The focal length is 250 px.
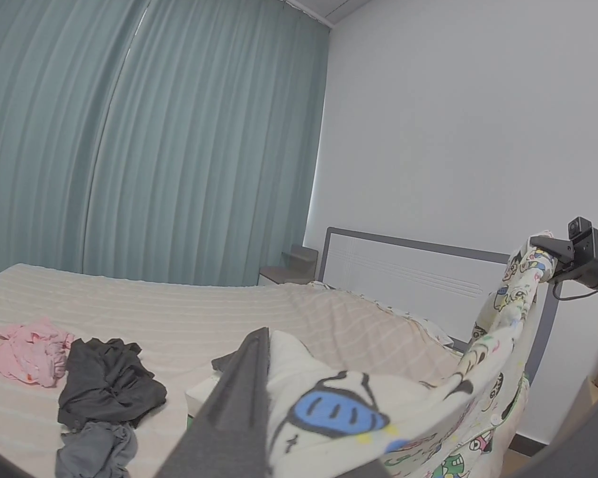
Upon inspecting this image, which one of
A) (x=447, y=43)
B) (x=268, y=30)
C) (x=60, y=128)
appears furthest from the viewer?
(x=268, y=30)

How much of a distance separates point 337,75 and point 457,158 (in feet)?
4.641

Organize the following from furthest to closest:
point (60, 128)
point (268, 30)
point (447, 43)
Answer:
point (268, 30) > point (447, 43) > point (60, 128)

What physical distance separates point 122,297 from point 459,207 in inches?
65.53

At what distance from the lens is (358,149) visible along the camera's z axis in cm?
171.7

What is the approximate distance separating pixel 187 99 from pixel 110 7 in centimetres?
91.8

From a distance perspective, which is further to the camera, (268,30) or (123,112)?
(268,30)

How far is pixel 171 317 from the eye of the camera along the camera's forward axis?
3.004 ft

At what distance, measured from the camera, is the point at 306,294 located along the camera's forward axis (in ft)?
4.623

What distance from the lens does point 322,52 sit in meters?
1.980

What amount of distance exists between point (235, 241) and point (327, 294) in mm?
852

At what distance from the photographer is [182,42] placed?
127.1cm

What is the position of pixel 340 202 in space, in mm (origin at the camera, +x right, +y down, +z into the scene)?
(319, -270, 1837)

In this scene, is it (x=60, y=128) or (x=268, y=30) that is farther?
(x=268, y=30)

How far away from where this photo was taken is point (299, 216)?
6.993 feet

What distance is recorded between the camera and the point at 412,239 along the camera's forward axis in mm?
1336

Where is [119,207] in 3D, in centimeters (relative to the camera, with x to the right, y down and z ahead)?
(-111.9, -17.4, 128.5)

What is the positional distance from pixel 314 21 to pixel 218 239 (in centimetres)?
230.6

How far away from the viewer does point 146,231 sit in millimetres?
1416

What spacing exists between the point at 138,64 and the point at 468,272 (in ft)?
7.358

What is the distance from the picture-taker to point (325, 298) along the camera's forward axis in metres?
1.290

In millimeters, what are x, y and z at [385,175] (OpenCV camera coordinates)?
(566, -396, 1516)
